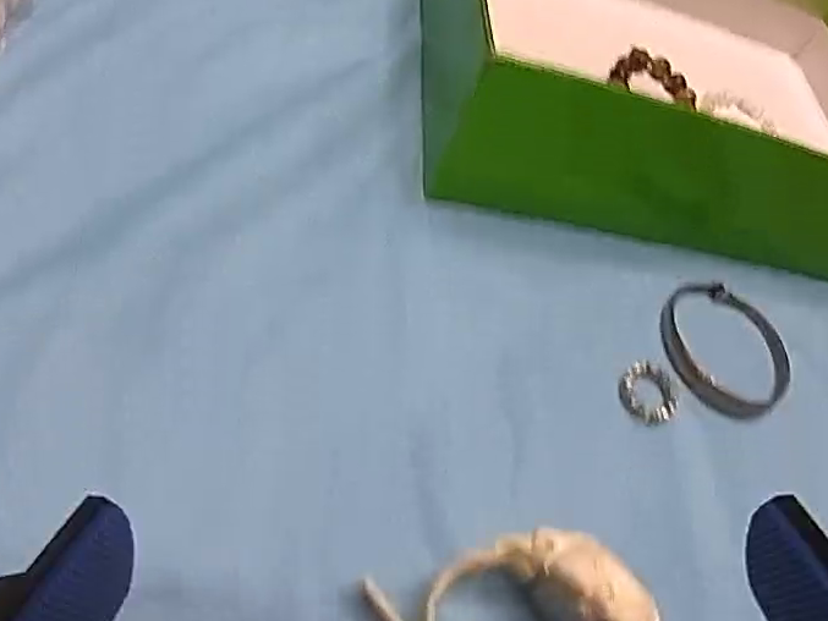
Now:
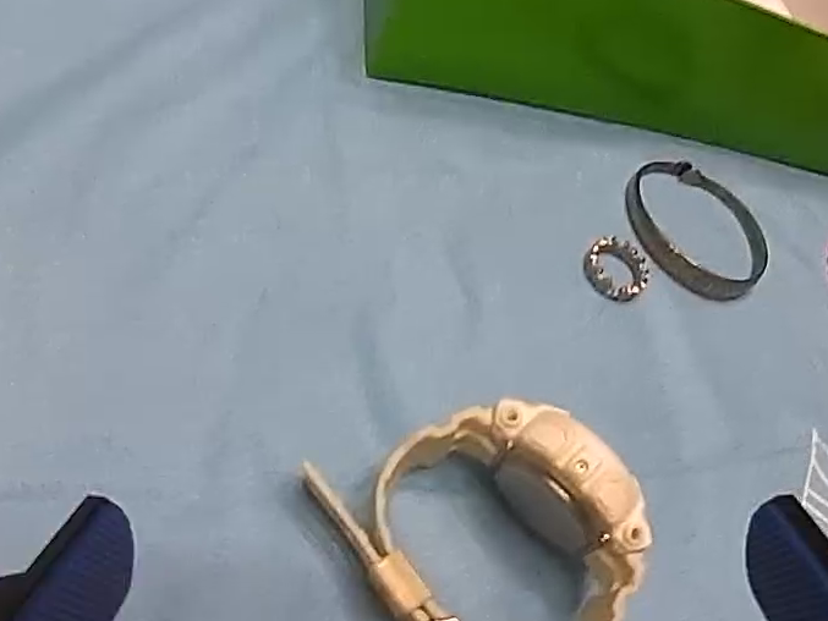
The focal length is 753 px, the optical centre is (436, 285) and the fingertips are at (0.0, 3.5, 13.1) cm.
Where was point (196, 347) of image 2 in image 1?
[267, 465]
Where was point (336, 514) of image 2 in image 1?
out of view
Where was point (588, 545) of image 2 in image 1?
out of view
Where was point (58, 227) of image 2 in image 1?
[135, 341]
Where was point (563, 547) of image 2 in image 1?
out of view
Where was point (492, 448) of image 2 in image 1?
[530, 570]
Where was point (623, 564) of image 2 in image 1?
out of view
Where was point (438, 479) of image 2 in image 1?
[481, 592]
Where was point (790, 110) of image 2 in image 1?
[822, 229]
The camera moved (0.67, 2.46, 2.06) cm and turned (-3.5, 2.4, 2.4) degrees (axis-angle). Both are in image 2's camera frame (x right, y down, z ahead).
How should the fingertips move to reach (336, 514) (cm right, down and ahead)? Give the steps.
Same point in image 1: out of view, so can't triangulate
Depth ~ 16.2 cm
Right of the camera ~ -2.2 cm
Down from the camera ~ 5.1 cm
From the fingertips = (right, down, depth) - fingertips = (-2.2, 5.1, 16.2) - (0.0, 3.5, 13.1) = (-2.2, 1.6, 3.1) cm
Between the fingers? no
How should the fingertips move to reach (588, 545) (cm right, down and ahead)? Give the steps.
Same point in image 1: out of view, so can't triangulate
Depth ~ 16.4 cm
Right of the camera ~ 3.5 cm
Down from the camera ~ 6.0 cm
From the fingertips = (right, down, depth) - fingertips = (3.5, 6.0, 16.4) - (0.0, 3.5, 13.1) = (3.5, 2.5, 3.3) cm
Between the fingers? no
